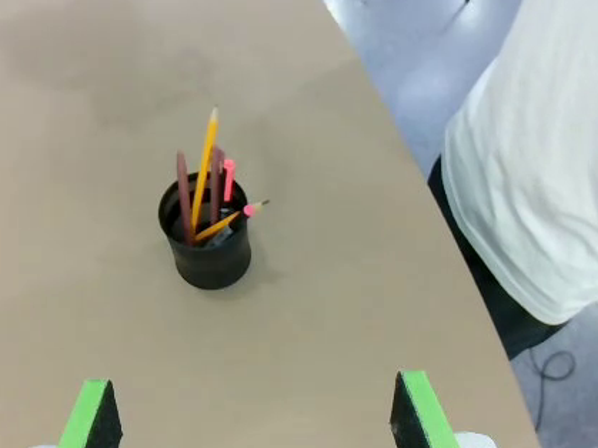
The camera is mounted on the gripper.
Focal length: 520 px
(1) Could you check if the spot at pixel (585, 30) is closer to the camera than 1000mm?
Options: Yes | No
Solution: Yes
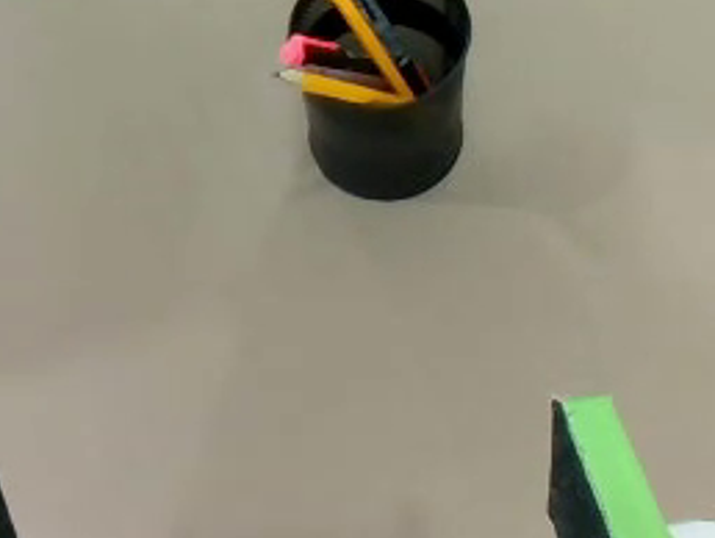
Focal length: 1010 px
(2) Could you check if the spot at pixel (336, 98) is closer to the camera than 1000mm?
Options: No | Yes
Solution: Yes
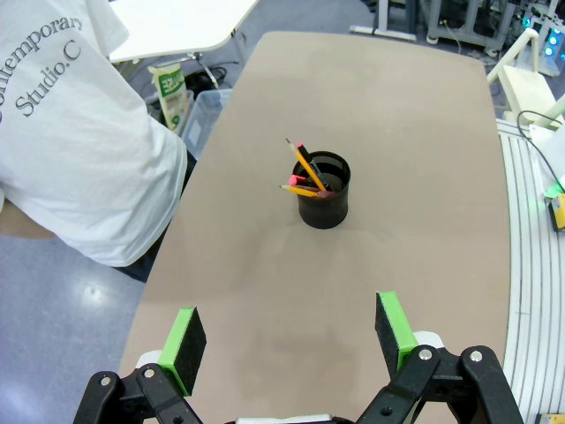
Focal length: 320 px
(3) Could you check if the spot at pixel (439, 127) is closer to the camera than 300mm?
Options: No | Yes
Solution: No
